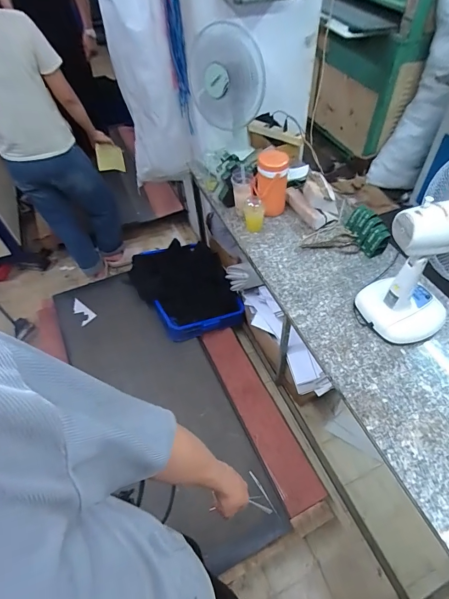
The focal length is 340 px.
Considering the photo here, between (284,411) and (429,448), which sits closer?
(429,448)

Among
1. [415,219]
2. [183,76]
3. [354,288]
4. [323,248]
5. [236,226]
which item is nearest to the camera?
[415,219]

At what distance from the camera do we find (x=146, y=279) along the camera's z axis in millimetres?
1944

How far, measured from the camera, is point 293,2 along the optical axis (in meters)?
1.442

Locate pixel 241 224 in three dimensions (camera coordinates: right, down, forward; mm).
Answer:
(83, -315, 1505)

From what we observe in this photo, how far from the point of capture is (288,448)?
133.9 cm

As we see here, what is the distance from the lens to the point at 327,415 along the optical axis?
5.204ft

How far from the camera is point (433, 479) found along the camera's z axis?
77.0 centimetres

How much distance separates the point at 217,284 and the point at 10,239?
54.02 inches

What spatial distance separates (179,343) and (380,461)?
1095mm

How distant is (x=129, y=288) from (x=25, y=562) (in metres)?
1.876

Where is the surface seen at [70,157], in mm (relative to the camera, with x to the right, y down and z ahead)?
(-701, -645, 1722)

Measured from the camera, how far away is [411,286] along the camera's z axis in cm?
104.2

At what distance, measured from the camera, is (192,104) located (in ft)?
5.597

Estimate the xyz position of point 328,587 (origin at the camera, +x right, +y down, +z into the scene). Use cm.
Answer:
(40.0, 110.5, 119.4)

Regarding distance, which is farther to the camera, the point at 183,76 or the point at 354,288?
the point at 183,76

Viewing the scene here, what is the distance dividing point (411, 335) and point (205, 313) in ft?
3.458

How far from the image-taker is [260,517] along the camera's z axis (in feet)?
4.040

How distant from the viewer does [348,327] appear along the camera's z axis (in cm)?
110.0

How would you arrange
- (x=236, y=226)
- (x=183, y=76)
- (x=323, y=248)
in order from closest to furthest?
(x=323, y=248), (x=236, y=226), (x=183, y=76)

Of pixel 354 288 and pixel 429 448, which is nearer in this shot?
pixel 429 448

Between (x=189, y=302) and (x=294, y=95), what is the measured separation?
1.266 meters

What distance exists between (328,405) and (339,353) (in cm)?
68.1
